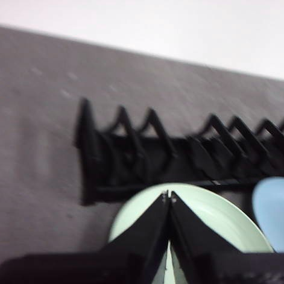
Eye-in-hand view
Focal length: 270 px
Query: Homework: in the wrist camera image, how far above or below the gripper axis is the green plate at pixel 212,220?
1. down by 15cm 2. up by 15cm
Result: 1
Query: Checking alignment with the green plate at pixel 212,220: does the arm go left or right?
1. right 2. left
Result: 1
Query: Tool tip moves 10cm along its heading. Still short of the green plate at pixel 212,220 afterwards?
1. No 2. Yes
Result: 2
